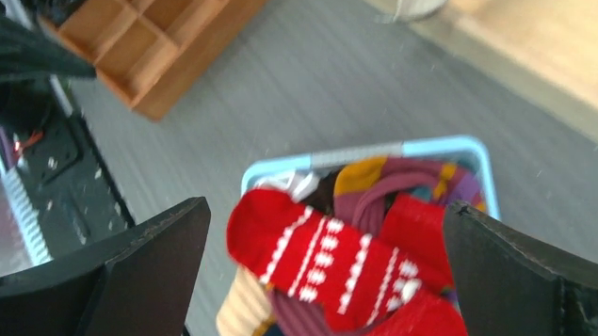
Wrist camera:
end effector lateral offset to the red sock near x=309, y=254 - left 0.5 inches
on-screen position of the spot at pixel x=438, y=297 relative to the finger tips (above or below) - below
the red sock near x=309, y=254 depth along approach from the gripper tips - 2.7 inches
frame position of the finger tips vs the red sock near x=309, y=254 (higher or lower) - higher
